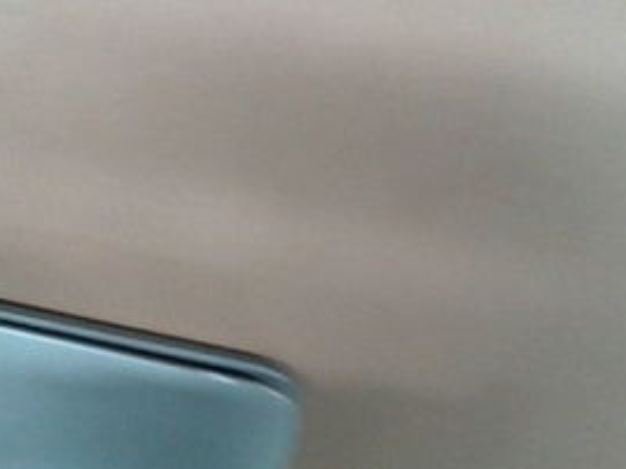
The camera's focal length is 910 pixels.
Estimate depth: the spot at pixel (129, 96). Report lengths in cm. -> approximately 21.5 cm
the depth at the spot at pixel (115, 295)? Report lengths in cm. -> approximately 23.2 cm
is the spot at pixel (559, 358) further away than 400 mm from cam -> no
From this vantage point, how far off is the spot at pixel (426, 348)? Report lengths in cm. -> approximately 24.2 cm
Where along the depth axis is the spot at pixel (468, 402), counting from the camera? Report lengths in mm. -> approximately 248 mm
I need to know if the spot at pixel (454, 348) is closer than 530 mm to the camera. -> yes
